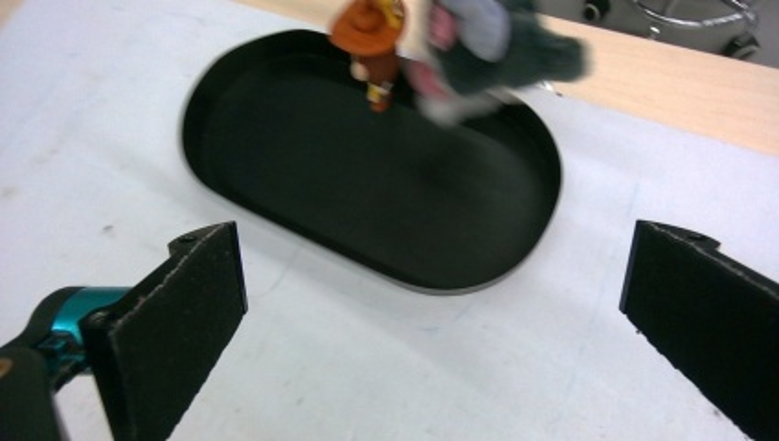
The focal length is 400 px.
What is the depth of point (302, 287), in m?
0.287
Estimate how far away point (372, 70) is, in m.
0.215
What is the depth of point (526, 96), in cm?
30.7
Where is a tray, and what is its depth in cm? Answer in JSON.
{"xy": [368, 210], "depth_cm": 29.7}
